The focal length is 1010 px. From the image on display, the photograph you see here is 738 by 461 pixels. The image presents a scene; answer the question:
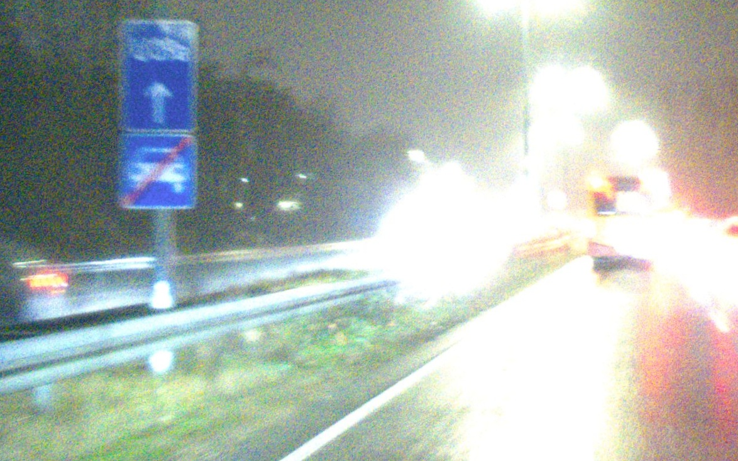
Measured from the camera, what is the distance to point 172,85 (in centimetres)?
864

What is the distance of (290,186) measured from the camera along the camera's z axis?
8.73 m

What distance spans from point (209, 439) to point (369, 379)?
2.98m

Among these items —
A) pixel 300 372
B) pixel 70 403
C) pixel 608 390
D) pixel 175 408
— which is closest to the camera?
pixel 70 403

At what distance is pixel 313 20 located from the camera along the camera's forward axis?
8559 mm

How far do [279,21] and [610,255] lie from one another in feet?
91.3

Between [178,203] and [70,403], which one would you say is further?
[178,203]

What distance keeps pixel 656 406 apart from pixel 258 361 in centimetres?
391

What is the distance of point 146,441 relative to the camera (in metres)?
6.85

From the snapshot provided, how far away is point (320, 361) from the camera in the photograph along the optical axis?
10.9 meters

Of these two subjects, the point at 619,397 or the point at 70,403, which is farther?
the point at 619,397

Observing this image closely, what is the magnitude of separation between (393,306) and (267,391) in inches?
257

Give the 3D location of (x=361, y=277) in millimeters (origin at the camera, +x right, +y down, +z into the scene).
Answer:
(-93, 598, 13465)

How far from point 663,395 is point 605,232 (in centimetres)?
2653

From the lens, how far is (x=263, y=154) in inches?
346

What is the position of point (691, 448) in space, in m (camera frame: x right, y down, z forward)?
(2.26, 1.45, 7.03)

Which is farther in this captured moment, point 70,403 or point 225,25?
point 225,25

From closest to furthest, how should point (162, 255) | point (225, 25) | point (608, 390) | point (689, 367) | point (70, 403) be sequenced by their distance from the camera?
1. point (70, 403)
2. point (225, 25)
3. point (608, 390)
4. point (689, 367)
5. point (162, 255)

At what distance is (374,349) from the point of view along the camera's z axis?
11702 millimetres

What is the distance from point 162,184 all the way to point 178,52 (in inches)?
42.2

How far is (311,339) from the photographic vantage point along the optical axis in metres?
11.5

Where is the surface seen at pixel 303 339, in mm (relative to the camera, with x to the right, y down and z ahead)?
(-722, 1150, 11298)

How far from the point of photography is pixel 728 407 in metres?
8.37
